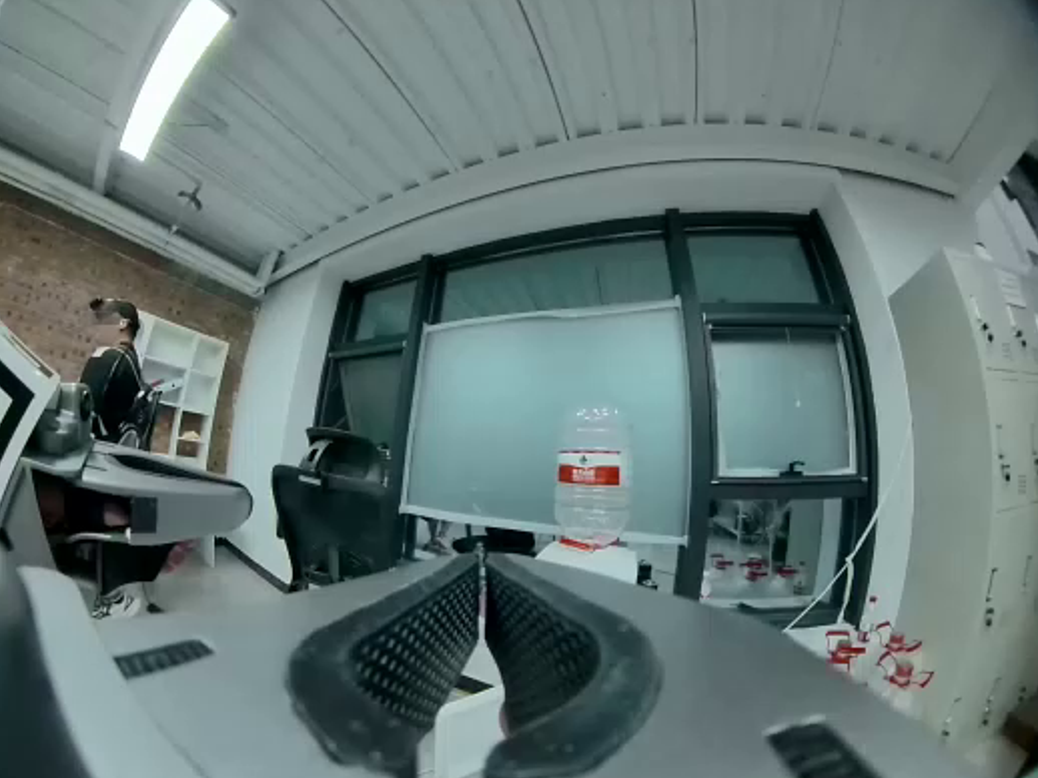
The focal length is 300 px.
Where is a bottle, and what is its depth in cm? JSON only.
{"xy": [594, 460], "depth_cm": 82.7}
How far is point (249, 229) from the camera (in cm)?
202.2
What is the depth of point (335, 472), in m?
0.866
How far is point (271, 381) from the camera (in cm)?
220.8
